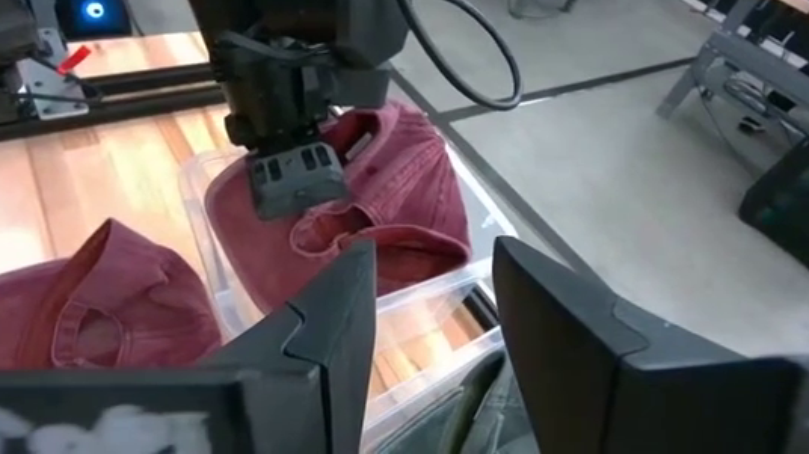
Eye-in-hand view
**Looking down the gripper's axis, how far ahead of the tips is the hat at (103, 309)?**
~0.263 m

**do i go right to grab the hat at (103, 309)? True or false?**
false

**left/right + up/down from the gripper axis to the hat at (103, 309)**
left 0.270 m, down 0.199 m

